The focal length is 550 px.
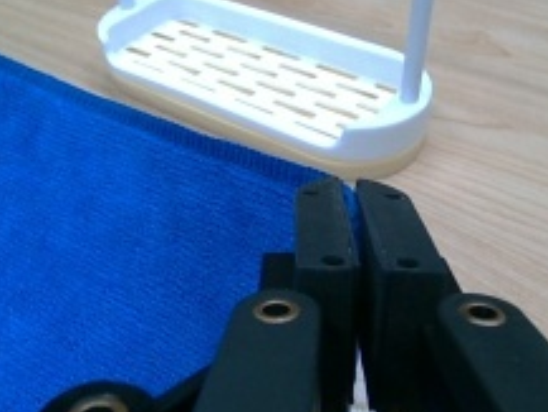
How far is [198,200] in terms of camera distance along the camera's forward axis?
197mm

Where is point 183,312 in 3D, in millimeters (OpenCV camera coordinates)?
(-28, 33, 171)

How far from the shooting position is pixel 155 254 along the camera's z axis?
187 millimetres

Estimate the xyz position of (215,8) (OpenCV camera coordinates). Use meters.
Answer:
(-0.030, -0.102, 0.286)

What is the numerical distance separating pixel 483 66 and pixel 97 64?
0.201 meters

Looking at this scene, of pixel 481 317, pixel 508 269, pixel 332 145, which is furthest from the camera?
pixel 332 145

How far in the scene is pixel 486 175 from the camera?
220 mm

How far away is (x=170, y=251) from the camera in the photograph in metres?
0.186

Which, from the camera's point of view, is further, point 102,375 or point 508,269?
point 508,269

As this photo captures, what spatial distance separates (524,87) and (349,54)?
0.293 feet

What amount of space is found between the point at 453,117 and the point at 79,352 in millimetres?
183

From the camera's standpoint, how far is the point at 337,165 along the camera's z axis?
0.214m

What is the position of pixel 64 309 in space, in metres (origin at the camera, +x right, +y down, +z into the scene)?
(-0.065, 0.032, 0.174)

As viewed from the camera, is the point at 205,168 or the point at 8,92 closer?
the point at 205,168

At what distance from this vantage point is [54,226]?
0.199 m

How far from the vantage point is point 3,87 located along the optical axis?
25.6 centimetres

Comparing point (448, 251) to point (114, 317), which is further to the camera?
point (448, 251)

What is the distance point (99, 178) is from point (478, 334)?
17.5cm

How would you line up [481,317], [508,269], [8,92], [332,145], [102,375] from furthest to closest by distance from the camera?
[8,92] → [332,145] → [508,269] → [102,375] → [481,317]

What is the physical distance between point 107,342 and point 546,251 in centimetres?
15.1

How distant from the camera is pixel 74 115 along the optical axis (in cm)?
23.7

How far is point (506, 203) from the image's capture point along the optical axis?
0.681 ft

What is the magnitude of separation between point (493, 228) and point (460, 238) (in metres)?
0.014
